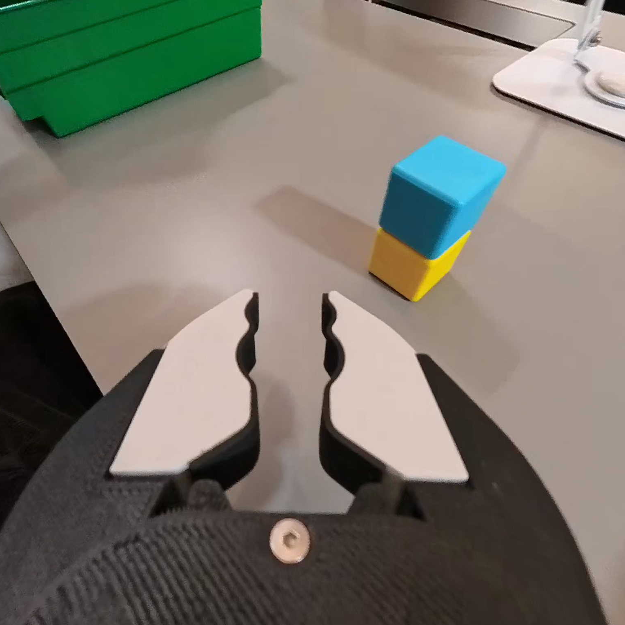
**Question:** From the surface at (417, 90), how far is the surface at (541, 156)?
**Answer:** 15.2 cm

**Question:** From the surface at (502, 283), how far is the surface at (502, 249)?
**Answer:** 3.3 cm

**Question:** From the surface at (309, 117), how far is the surface at (78, 466)?
**Answer:** 37.1 cm

**Question:** The surface at (249, 435) — depth?
**Answer:** 7.1 cm

